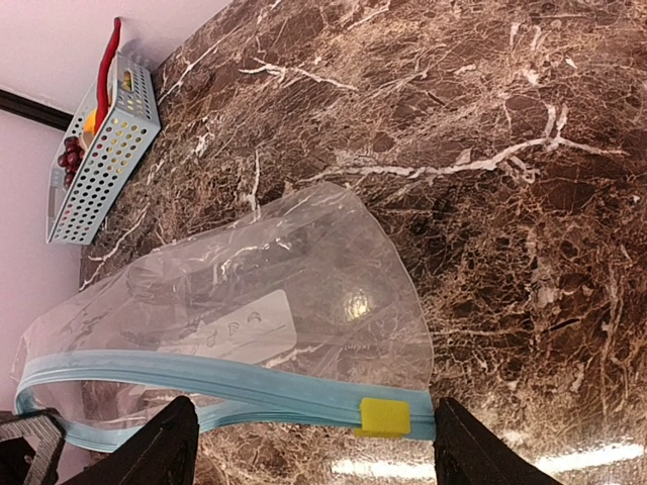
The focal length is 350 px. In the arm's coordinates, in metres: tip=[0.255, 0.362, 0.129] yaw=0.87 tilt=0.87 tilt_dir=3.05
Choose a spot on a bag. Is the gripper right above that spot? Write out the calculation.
Bag: pixel (279, 315)
Where the gripper would land: (315, 418)
Offset right in the image ≈ -0.094 m
Offset up in the image ≈ 0.034 m
Image right, in the arm's axes = (cos(yaw), sin(yaw)) = (cos(0.87), sin(0.87)) = (0.645, 0.764)
Image up, in the arm's axes = (-sin(yaw), cos(yaw)) = (-0.764, 0.645)
Move = offset right × image right + offset up × image up = -0.094 × (0.645, 0.764) + 0.034 × (-0.764, 0.645) = (-0.087, -0.050) m
Target = tip + move = (0.255, 0.362) + (-0.087, -0.050) = (0.168, 0.312) m
Length of the move = √((-0.087)² + (-0.050)²) = 0.100 m
Lined up (within 0.02 m)? 0.100 ≥ 0.02, so no
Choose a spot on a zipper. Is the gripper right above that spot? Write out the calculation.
Zipper: pixel (261, 394)
Where the gripper would land: (315, 418)
Offset right in the image ≈ -0.011 m
Offset up in the image ≈ 0.008 m
Image right, in the arm's axes = (cos(yaw), sin(yaw)) = (cos(0.87), sin(0.87)) = (0.645, 0.764)
Image up, in the arm's axes = (-sin(yaw), cos(yaw)) = (-0.764, 0.645)
Move = offset right × image right + offset up × image up = -0.011 × (0.645, 0.764) + 0.008 × (-0.764, 0.645) = (-0.013, -0.003) m
Target = tip + move = (0.255, 0.362) + (-0.013, -0.003) = (0.242, 0.359) m
Length of the move = √((-0.013)² + (-0.003)²) = 0.013 m
Lined up (within 0.02 m)? 0.013 < 0.02, so yes
